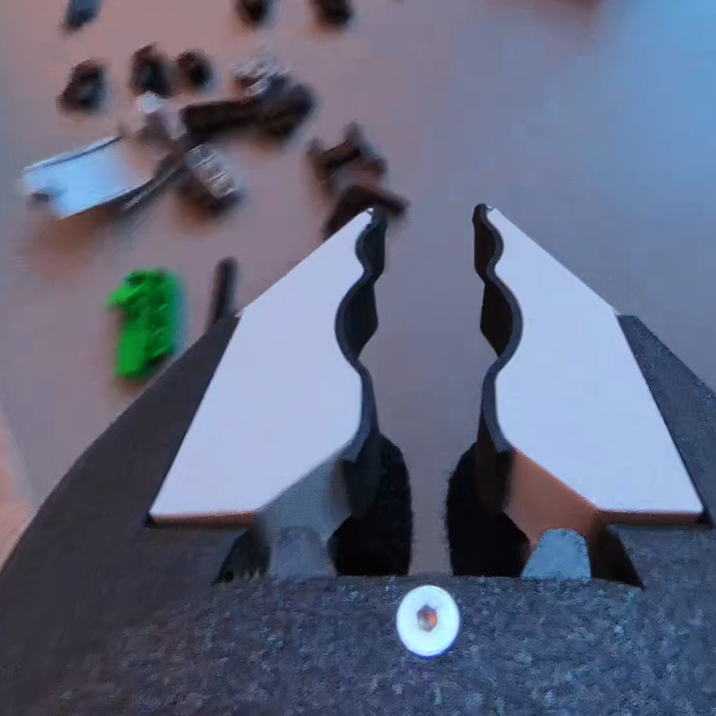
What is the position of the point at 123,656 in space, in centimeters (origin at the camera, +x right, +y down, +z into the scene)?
(-2.1, 2.6, 5.7)

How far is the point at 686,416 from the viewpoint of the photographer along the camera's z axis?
7.2 centimetres

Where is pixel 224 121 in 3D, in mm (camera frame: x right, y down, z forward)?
(-50, -95, 195)

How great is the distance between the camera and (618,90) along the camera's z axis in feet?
0.591

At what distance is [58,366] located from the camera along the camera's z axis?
0.675 ft

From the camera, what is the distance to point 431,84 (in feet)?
0.624

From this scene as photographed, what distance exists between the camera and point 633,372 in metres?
0.079

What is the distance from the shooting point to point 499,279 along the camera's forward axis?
0.330 ft

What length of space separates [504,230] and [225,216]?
12.3 cm

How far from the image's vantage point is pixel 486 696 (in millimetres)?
50

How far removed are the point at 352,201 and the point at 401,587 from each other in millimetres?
154

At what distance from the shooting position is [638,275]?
17.8 centimetres

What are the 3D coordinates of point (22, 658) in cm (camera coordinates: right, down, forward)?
(-3.2, 2.8, 6.3)

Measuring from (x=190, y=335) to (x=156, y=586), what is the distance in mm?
145

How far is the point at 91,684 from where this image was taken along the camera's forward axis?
5.6 cm
